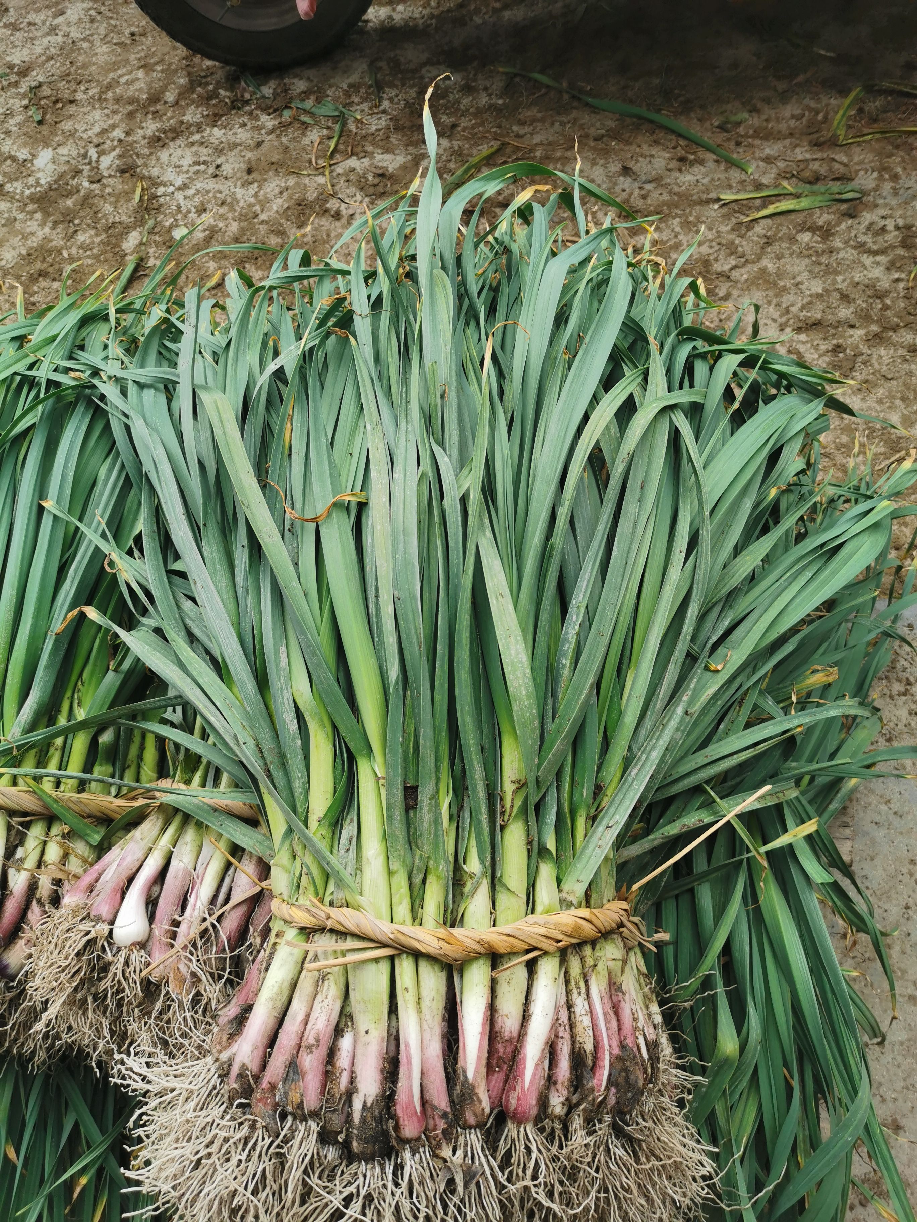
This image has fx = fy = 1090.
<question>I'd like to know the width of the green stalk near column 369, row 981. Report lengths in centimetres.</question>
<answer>approximately 2.1 centimetres</answer>
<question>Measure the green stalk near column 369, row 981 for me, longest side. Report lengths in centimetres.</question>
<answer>approximately 20.2 centimetres</answer>
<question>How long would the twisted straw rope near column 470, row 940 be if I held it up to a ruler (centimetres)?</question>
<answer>approximately 18.8 centimetres</answer>
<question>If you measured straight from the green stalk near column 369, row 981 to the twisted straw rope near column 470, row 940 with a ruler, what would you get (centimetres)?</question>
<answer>approximately 5.6 centimetres</answer>
